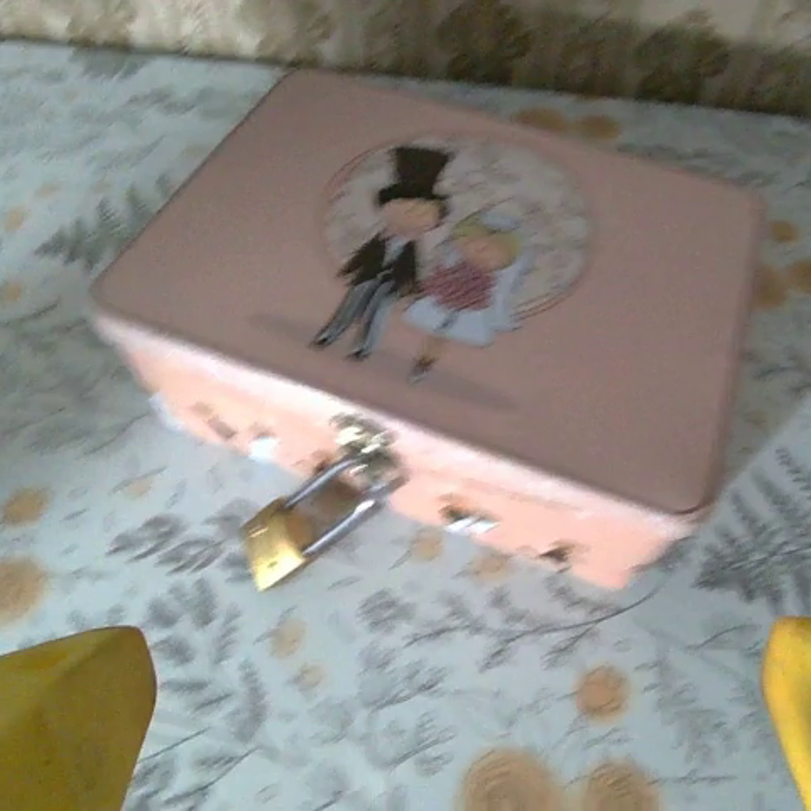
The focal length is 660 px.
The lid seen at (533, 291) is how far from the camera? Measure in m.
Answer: 0.262
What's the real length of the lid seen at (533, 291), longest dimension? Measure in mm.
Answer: 239
